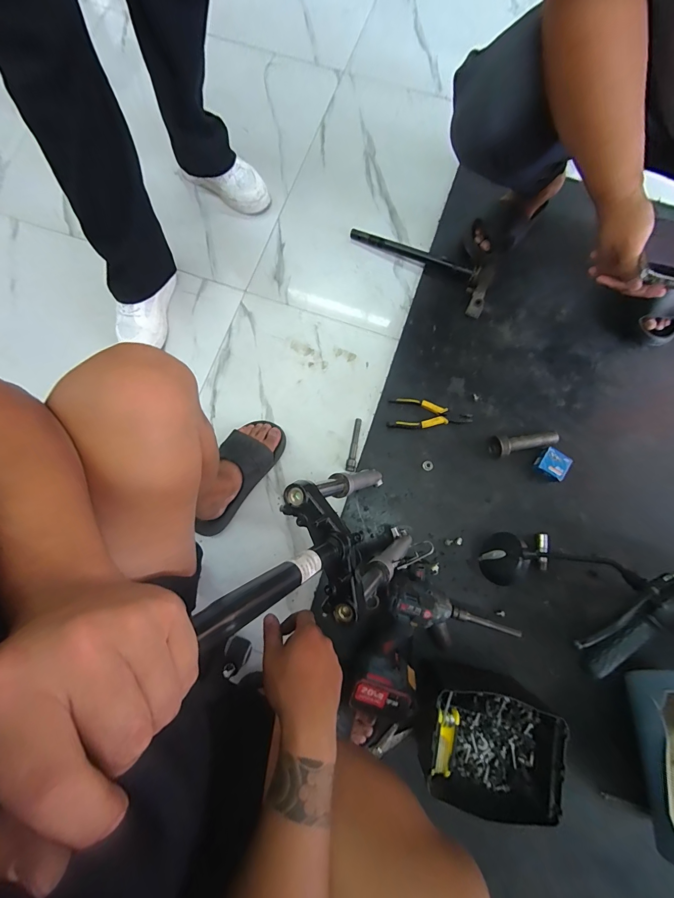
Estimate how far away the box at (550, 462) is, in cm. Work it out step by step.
Opposite edges: (538, 455), (567, 473)
Physical span across the line of sight ≈ 8.1 cm
Span in the image = √((567 − 538)² + (473 − 455)²) = 34 px
Focal length ≈ 350 px
Depth = focal length × physical span ÷ span in the image = 350 × 8.1 ÷ 34 = 83.4 cm
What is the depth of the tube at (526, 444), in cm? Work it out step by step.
Opposite edges: (487, 447), (558, 441)
Physical span across the line of sight ≈ 16.7 cm
Span in the image = √((558 − 487)² + (447 − 441)²) = 71 px
Depth = focal length × physical span ÷ span in the image = 350 × 16.7 ÷ 71 = 82.3 cm
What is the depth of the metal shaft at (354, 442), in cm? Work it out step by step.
Opposite edges: (357, 418), (350, 472)
Physical span across the line of sight ≈ 13.0 cm
Span in the image = √((357 − 350)² + (472 − 418)²) = 54 px
Depth = focal length × physical span ÷ span in the image = 350 × 13.0 ÷ 54 = 84.3 cm
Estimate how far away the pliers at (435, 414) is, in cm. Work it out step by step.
Opposite edges: (387, 426), (472, 418)
Physical span across the line of sight ≈ 20.6 cm
Span in the image = √((472 − 387)² + (426 − 418)²) = 85 px
Depth = focal length × physical span ÷ span in the image = 350 × 20.6 ÷ 85 = 84.8 cm
